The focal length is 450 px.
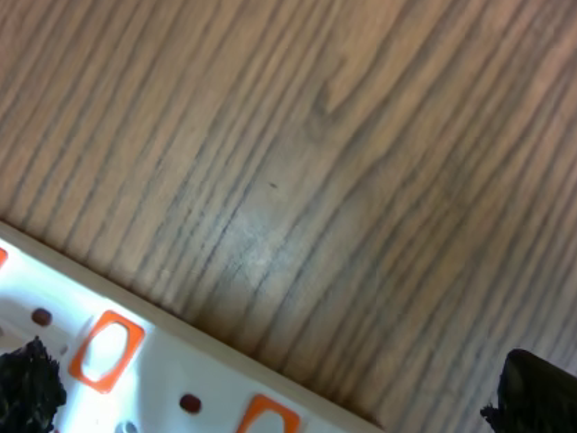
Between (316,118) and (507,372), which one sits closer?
(507,372)

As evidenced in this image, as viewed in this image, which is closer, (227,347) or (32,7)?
(227,347)

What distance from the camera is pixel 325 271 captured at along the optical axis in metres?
0.15

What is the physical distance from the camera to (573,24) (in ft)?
0.48

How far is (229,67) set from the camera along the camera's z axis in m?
0.16

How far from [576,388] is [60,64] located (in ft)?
0.62

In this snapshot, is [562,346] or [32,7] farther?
[32,7]

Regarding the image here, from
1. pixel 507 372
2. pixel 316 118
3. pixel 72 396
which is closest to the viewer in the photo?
pixel 507 372

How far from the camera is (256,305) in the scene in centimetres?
15.5

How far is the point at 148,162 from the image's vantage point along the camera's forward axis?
0.538ft

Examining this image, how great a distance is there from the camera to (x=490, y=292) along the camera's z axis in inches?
5.73

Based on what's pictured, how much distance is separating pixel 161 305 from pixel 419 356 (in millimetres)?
90

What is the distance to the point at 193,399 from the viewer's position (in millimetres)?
131

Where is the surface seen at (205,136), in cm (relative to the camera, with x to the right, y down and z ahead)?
(-3.0, -2.9, 16.2)

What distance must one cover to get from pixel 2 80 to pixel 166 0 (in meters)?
0.07

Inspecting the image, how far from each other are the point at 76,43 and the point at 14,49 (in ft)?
0.09

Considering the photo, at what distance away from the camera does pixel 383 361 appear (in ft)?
0.49

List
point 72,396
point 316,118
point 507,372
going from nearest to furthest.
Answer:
point 507,372
point 72,396
point 316,118

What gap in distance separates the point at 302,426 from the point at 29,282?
97 millimetres

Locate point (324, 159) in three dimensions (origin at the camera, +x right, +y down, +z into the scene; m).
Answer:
(0.012, -0.020, 0.155)

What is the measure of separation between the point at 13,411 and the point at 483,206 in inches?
5.40

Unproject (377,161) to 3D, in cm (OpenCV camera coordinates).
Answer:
(3.0, -1.9, 15.3)

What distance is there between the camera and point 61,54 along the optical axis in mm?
171
